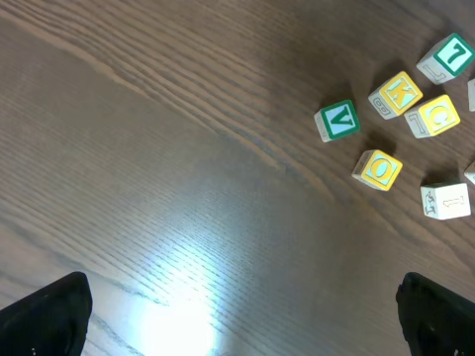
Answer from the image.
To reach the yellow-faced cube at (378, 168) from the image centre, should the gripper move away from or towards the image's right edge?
towards

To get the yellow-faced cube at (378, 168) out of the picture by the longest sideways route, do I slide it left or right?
left

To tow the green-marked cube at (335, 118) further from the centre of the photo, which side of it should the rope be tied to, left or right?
right

